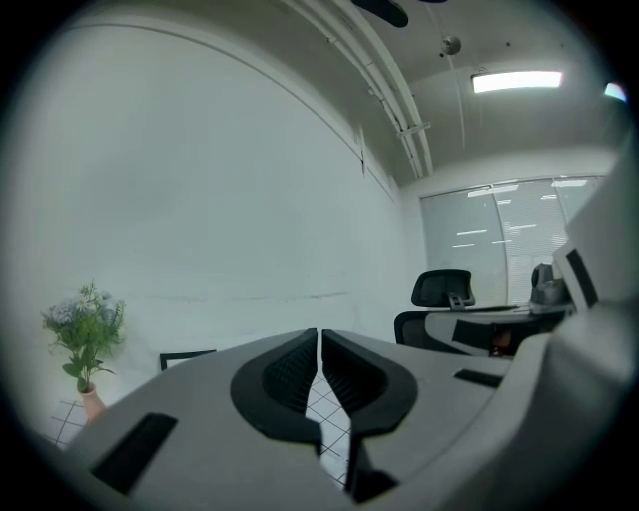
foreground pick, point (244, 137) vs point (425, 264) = Point (244, 137).
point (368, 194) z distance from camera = 121 centimetres.
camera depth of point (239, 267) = 43 centimetres.
